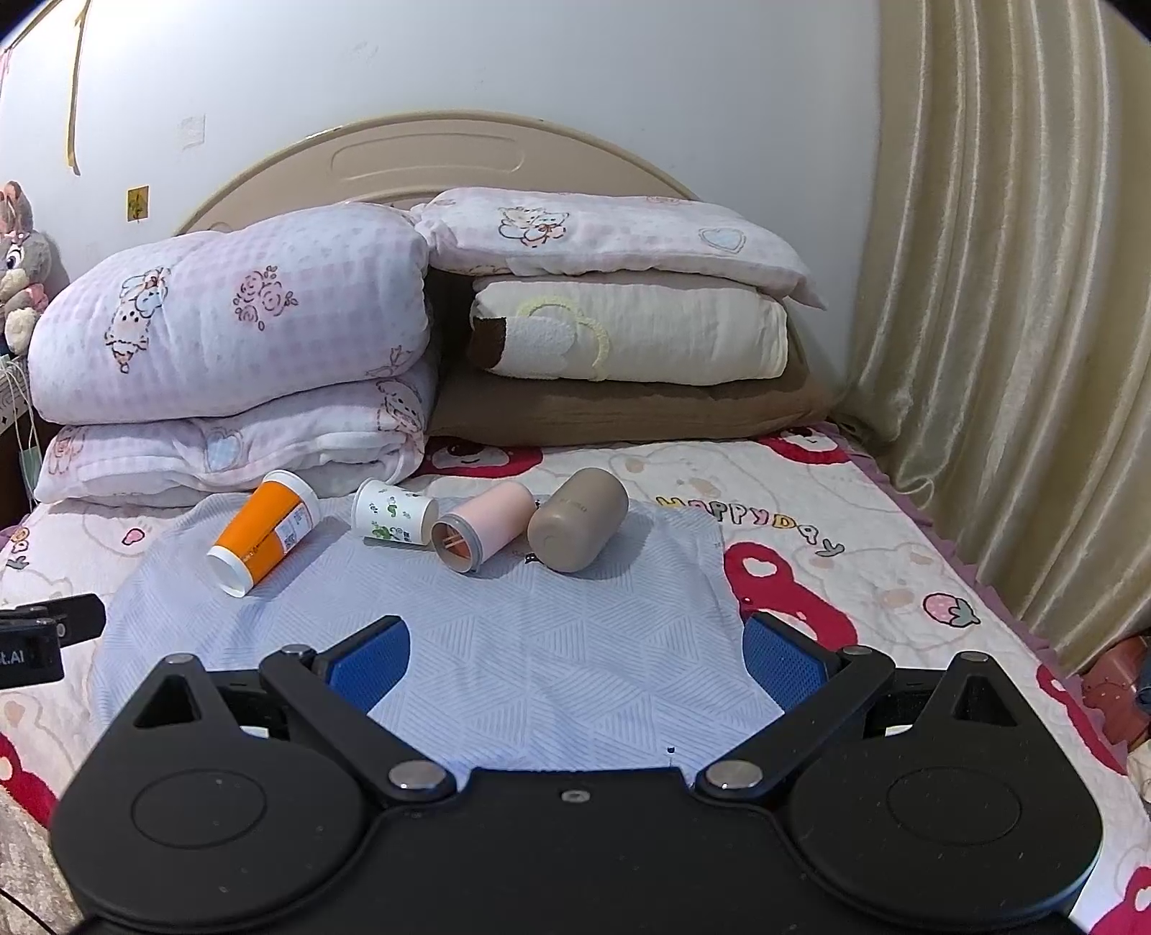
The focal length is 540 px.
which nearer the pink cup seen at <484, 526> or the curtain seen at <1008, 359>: the pink cup
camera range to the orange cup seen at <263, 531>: 0.484 meters
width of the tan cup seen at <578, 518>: 0.074 meters
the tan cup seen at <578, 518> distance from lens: 0.513 meters
